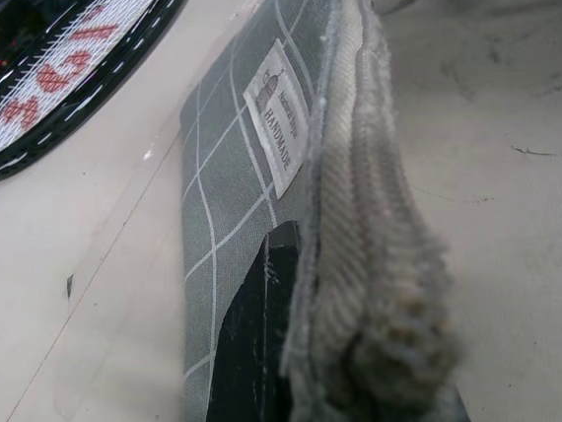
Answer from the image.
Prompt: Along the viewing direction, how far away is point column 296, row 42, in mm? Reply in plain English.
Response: Measured from the camera, point column 296, row 42 is 129 millimeters away.

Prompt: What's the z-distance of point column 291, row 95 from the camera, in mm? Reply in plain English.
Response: The camera is separated from point column 291, row 95 by 125 millimeters.

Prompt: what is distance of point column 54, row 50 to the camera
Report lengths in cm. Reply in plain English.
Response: The range from the camera to point column 54, row 50 is 44.9 centimeters.

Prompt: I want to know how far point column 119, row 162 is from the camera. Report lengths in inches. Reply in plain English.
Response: Point column 119, row 162 is at a depth of 10.2 inches.

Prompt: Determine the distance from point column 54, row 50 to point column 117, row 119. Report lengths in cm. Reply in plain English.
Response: In the real scene, point column 54, row 50 and point column 117, row 119 are separated by 23.5 centimeters, point to point.

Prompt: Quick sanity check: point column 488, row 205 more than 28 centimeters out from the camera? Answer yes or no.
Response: no

